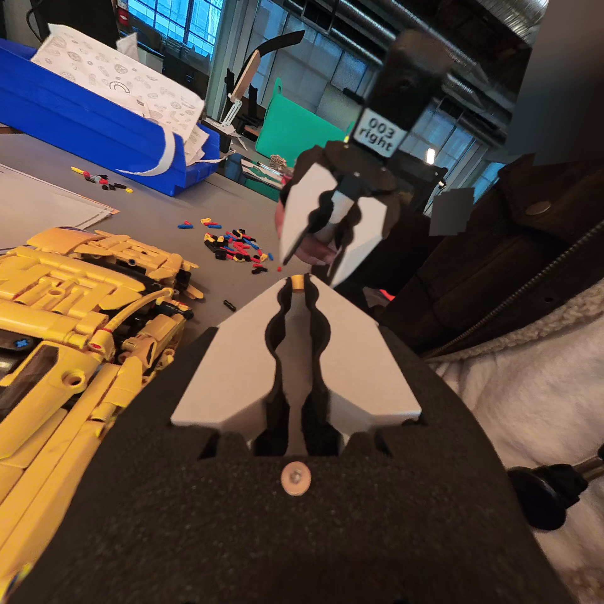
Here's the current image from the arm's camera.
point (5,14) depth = 273 cm
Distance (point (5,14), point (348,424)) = 521 cm
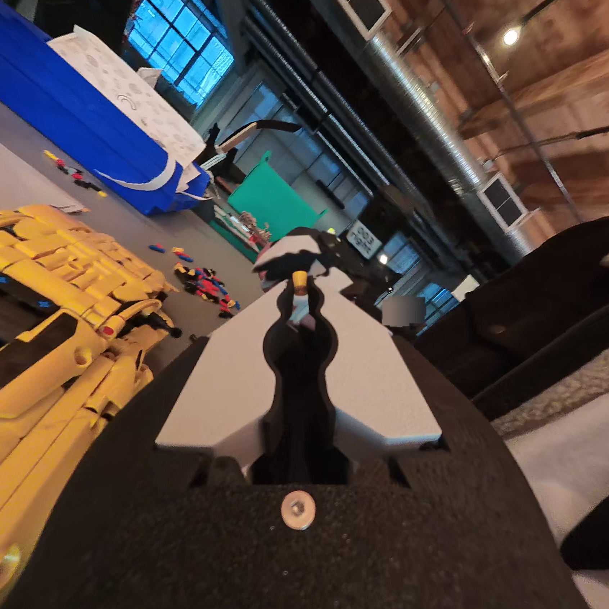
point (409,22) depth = 341 cm
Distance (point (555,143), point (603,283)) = 424 cm
